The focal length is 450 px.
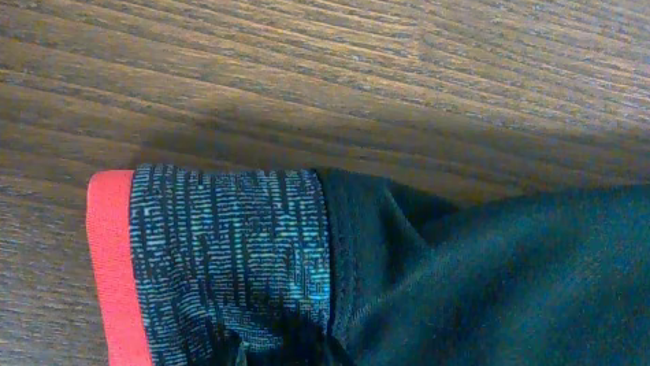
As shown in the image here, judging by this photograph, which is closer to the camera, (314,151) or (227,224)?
(227,224)

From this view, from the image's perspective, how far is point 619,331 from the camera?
0.446ft

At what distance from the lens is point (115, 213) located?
0.081m

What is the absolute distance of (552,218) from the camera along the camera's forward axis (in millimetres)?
127

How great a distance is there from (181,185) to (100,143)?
31 mm

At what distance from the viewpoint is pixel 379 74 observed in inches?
4.81

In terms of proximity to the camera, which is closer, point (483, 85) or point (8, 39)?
point (8, 39)

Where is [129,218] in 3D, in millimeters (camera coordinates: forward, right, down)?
(81, -37, 7)

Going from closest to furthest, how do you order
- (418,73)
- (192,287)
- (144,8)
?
(192,287) < (144,8) < (418,73)

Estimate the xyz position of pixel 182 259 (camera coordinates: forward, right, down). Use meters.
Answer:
(0.083, -0.027, 0.015)

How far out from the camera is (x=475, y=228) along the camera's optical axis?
0.390 feet

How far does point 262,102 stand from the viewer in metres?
0.112

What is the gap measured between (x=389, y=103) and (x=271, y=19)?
1.49 inches

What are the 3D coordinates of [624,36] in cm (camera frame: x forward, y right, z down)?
(14.7, 9.2, -4.5)

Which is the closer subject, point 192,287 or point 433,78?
point 192,287

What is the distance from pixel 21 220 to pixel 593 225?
149 mm

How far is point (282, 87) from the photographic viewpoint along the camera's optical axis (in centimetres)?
11.4

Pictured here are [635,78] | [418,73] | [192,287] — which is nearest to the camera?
[192,287]

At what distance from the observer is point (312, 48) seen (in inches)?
4.61

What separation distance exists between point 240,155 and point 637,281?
4.78 inches

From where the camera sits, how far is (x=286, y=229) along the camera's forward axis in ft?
0.287

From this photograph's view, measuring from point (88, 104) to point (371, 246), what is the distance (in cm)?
7.3

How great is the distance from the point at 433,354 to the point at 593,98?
0.091m
